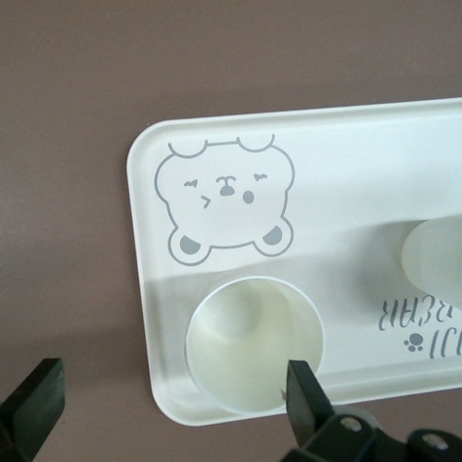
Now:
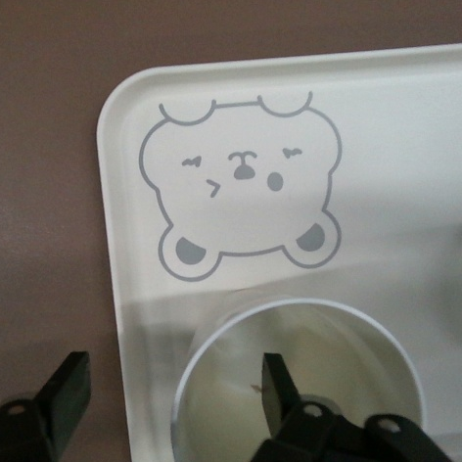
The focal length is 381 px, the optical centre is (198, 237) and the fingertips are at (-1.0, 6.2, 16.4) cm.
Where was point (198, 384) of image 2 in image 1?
[196, 333]
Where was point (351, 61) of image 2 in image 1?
[302, 114]
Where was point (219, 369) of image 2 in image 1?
[209, 324]
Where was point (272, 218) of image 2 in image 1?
[246, 222]
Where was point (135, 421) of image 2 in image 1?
[153, 360]
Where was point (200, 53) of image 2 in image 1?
[197, 106]
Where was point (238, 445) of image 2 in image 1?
[222, 373]
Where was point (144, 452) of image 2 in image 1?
[159, 382]
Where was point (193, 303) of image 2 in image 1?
[191, 281]
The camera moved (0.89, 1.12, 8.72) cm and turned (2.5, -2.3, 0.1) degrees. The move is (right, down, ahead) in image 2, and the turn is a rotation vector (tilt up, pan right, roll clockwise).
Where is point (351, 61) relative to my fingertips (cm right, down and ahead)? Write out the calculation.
In image 1: (302, 114)
Lens distortion: small
With the camera's turn undone = (302, 114) rotated by (-2.5, 2.3, -0.1) degrees = (317, 131)
Parallax in y = 131 - 61 = 70 px
Pixels from centre = 131 - 237 = -106 px
Depth = (focal length * move down - pixels from centre * move ahead) / parallax = (381 * 1.12 - (-106) * 8.72) / 70 = (426.72 - (-924.32)) / 70 = 1351.04 / 70 = 19.3 cm
Right of the camera = (x - centre x) * depth / focal length = (351 - 198) * 19.3 / 381 = 7.8 cm
Down from the camera = (y - centre y) * depth / focal length = (61 - 237) * 19.3 / 381 = -8.9 cm
From the fingertips = (right, down, depth) - fingertips = (7.8, -8.9, 19.3) - (-1.0, 6.2, 16.4) = (8.8, -15.1, 2.9) cm
Would closing now pinch that exact spot? no
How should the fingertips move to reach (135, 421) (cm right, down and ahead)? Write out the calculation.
In image 1: (153, 360)
Lens distortion: small
With the camera's turn undone = (153, 360) rotated by (-2.5, 2.3, -0.1) degrees = (168, 378)
Parallax in y = 378 - 421 = -43 px
Pixels from centre = 378 - 237 = 141 px
Depth = (focal length * move down - pixels from centre * move ahead) / parallax = (381 * 1.12 - 141 * 8.72) / (-43) = (426.72 - 1229.52) / (-43) = -802.8 / (-43) = 18.7 cm
Right of the camera = (x - centre x) * depth / focal length = (135 - 198) * 18.7 / 381 = -3.1 cm
Down from the camera = (y - centre y) * depth / focal length = (421 - 237) * 18.7 / 381 = 9.0 cm
From the fingertips = (right, down, depth) - fingertips = (-3.1, 9.0, 18.7) - (-1.0, 6.2, 16.4) = (-2.1, 2.8, 2.3) cm
Would closing now pinch that exact spot? no
